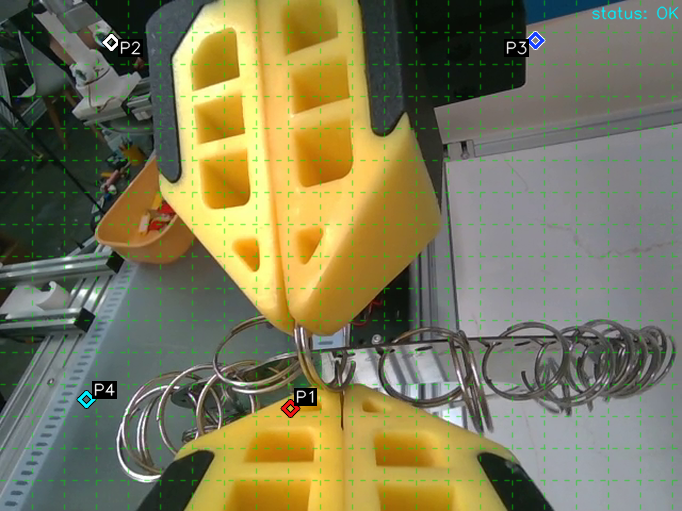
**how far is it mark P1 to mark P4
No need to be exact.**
604 millimetres

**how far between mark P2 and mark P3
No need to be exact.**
989 millimetres

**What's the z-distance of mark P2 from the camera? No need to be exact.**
1038 millimetres

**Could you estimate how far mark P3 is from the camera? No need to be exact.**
579 millimetres

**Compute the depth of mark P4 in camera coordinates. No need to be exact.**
556 millimetres

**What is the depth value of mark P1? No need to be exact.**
78 millimetres

